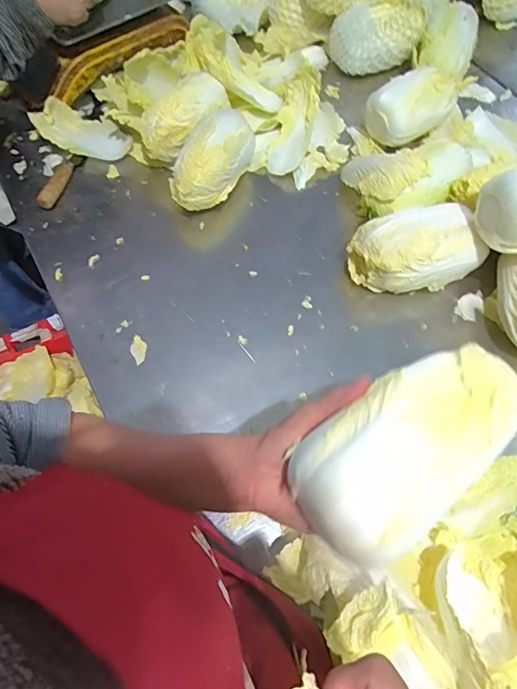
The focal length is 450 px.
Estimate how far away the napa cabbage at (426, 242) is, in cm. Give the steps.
Edge pixels: (347, 268), (487, 246)
True size ~ 20.1 cm
Apparent size = sqrt((487 - 347)**2 + (268 - 246)**2) = 142 px
Depth = focal length * true size / apparent size = 450 * 20.1 / 142 = 63.7 cm
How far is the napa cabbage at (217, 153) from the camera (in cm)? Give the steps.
Edge pixels: (243, 115), (179, 206)
True size ~ 17.3 cm
Apparent size = sqrt((243 - 179)**2 + (206 - 115)**2) = 111 px
Depth = focal length * true size / apparent size = 450 * 17.3 / 111 = 70.1 cm
